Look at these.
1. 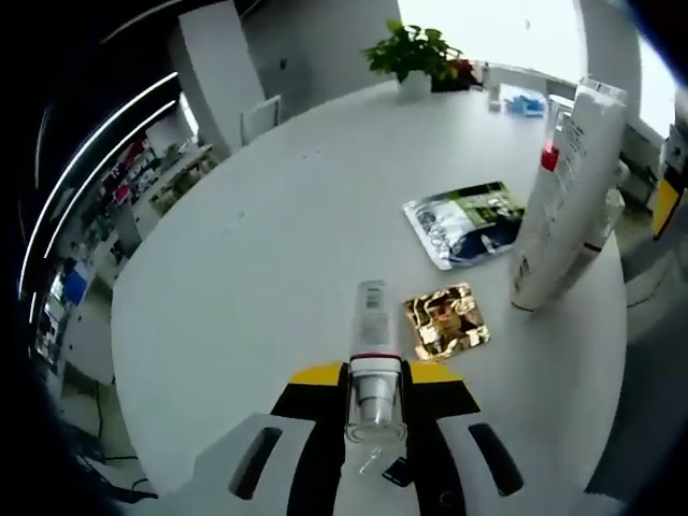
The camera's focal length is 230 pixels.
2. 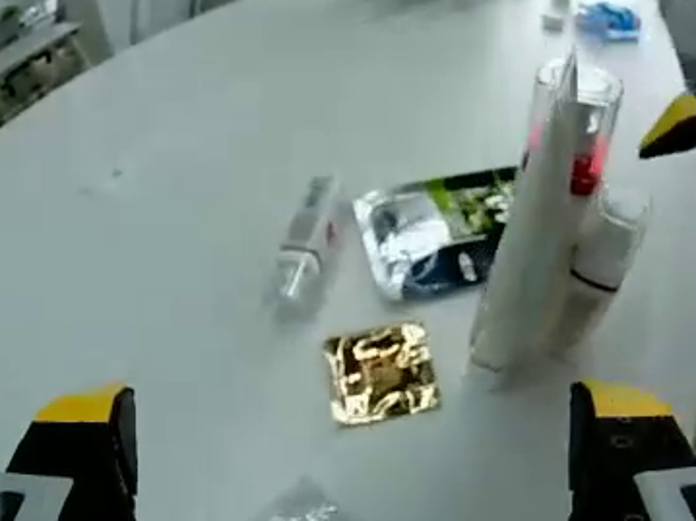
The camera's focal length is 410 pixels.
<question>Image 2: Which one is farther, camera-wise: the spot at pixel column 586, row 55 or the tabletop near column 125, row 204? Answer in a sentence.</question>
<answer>Between the tabletop near column 125, row 204 and the spot at pixel column 586, row 55, the one that lies farther from the camera is the spot at pixel column 586, row 55.</answer>
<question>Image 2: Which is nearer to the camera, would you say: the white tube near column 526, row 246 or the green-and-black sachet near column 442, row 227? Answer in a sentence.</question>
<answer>Looking at the white tube near column 526, row 246 and the green-and-black sachet near column 442, row 227, what sits nearer the lens is the white tube.</answer>
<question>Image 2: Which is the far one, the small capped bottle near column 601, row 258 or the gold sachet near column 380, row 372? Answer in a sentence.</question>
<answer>When the small capped bottle near column 601, row 258 and the gold sachet near column 380, row 372 are compared by camera distance, the farther is the gold sachet.</answer>
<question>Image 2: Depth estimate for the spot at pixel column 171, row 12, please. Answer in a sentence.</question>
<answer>The distance from the camera to the spot at pixel column 171, row 12 is 99.3 cm.</answer>
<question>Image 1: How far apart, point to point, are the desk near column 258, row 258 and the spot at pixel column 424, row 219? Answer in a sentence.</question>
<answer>The distance from the desk near column 258, row 258 to the spot at pixel column 424, row 219 is 21.9 cm.</answer>
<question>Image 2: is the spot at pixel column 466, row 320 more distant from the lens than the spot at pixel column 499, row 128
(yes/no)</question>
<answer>No.</answer>
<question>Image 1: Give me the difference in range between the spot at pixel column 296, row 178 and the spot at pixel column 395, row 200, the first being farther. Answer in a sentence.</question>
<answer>Subtracting the depth of the spot at pixel column 395, row 200 from that of the spot at pixel column 296, row 178 gives 11.2 cm.</answer>
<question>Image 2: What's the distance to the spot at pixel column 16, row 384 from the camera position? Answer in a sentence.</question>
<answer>The range from the camera to the spot at pixel column 16, row 384 is 24.3 cm.</answer>
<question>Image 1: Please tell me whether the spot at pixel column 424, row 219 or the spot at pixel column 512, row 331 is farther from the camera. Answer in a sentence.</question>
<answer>Between the spot at pixel column 424, row 219 and the spot at pixel column 512, row 331, the one lying at greater depth is the spot at pixel column 424, row 219.</answer>
